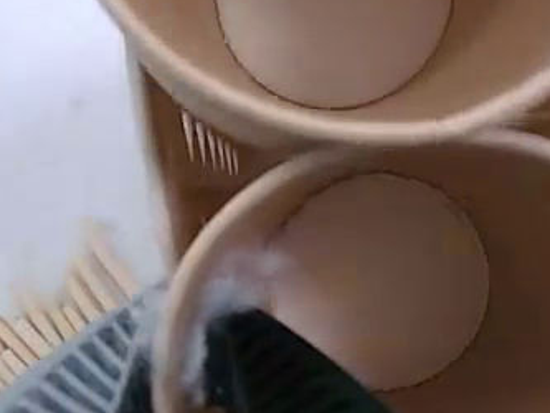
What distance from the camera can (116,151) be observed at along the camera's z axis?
0.271 metres

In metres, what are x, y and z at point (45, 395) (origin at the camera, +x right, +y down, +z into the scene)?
(-0.030, 0.025, 0.098)

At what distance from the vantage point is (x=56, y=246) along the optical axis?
0.276 metres

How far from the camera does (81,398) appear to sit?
0.098 metres

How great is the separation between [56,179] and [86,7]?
0.211 ft

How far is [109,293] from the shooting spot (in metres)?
0.275

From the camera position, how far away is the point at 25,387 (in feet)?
0.323

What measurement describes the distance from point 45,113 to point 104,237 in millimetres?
51

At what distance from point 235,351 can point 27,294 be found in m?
0.184

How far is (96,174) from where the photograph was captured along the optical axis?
0.272 meters

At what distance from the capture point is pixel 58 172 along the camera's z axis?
27.3cm

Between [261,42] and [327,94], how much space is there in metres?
0.022

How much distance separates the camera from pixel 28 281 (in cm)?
27.8

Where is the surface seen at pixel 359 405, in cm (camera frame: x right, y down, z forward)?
(1.1, 2.6, 10.1)

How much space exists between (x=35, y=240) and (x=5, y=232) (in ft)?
0.039

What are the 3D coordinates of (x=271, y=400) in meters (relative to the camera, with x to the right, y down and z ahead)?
(-0.001, 0.026, 0.104)

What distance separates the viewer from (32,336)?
0.278 meters
